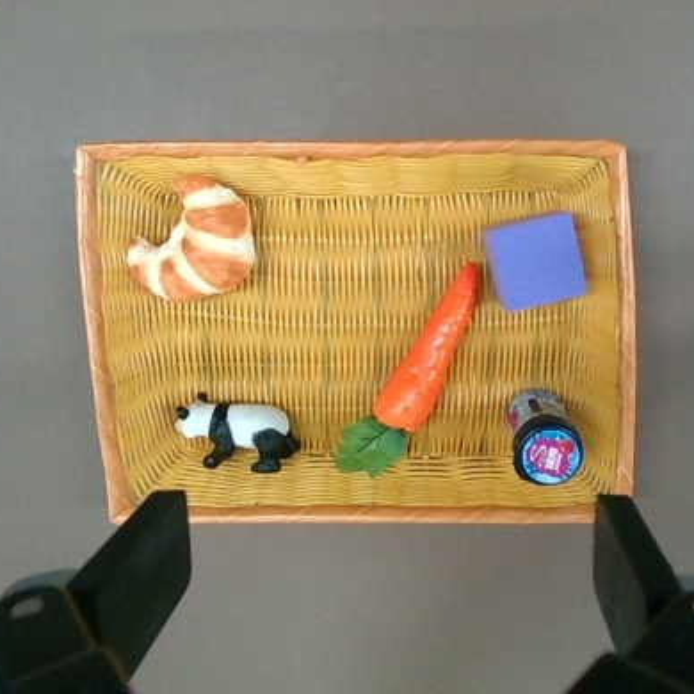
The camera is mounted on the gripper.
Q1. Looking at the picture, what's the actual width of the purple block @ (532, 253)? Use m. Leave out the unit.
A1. 0.064

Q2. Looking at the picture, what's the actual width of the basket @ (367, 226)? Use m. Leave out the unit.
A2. 0.276

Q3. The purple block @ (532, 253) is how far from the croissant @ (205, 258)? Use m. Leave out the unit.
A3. 0.238

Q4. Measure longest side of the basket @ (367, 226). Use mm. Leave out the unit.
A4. 395

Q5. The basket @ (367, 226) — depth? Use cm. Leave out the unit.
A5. 55.3

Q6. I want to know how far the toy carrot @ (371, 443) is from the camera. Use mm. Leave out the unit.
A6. 534

